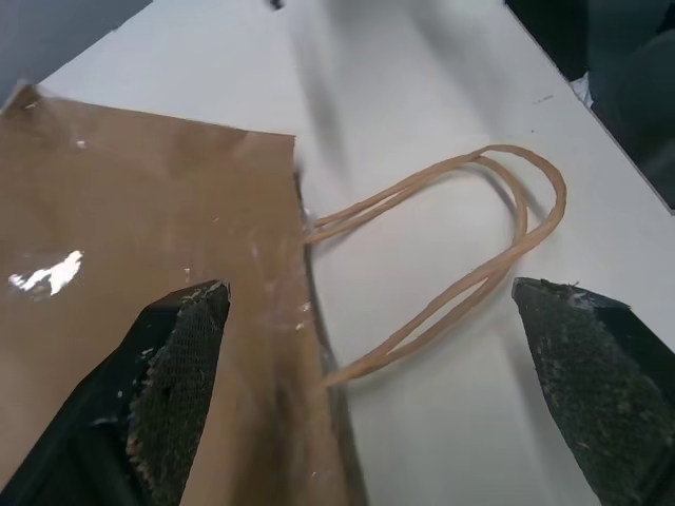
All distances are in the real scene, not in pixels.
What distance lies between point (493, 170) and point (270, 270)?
3.72 inches

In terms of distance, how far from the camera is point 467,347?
131 mm

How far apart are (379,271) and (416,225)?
0.024 metres

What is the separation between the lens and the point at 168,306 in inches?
3.05

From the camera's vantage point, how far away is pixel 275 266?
162 mm

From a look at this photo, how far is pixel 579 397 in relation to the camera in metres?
0.075

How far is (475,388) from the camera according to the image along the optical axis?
4.91 inches

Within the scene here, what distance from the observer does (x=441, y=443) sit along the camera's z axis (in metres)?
0.121

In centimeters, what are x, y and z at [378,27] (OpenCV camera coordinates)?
(2.5, -13.7, 24.9)

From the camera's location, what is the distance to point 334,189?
0.194 meters

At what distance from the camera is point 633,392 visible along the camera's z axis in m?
0.062

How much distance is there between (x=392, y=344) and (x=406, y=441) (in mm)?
31

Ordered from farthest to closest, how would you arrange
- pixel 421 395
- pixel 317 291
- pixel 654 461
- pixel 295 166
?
1. pixel 295 166
2. pixel 317 291
3. pixel 421 395
4. pixel 654 461

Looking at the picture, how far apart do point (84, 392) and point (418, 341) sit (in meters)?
0.101

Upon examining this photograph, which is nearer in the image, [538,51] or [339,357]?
[339,357]

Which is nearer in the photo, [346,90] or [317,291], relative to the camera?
[317,291]

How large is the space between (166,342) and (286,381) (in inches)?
2.98

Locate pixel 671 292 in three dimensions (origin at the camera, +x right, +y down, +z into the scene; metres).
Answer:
(0.096, 0.011, 0.117)

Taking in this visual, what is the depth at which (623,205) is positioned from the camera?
135 millimetres

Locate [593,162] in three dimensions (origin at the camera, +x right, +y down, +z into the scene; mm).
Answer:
(91, -33, 146)

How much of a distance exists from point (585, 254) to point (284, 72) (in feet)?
0.718

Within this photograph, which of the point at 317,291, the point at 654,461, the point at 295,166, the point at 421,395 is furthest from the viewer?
the point at 295,166

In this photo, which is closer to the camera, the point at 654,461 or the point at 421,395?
the point at 654,461
